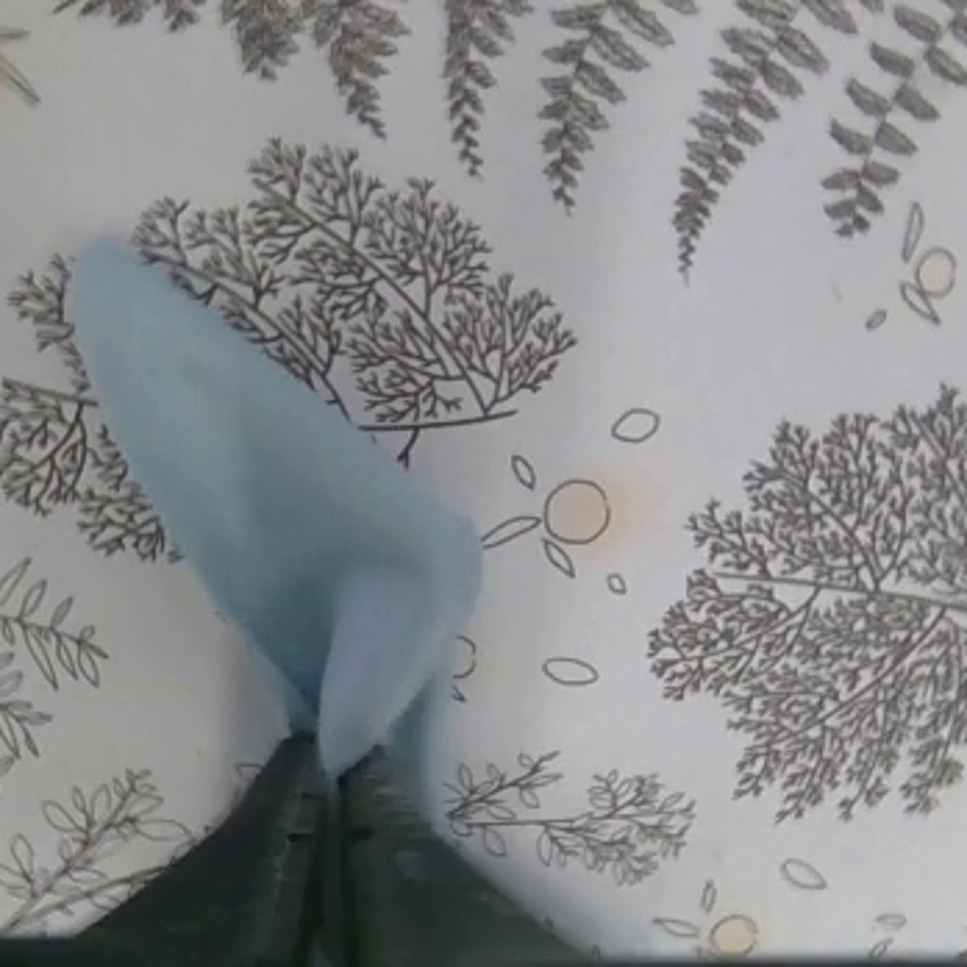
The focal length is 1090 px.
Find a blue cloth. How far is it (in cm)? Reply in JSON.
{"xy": [337, 562], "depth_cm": 14.1}
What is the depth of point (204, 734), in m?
0.150
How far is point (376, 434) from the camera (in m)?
0.142
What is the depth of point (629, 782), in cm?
15.8
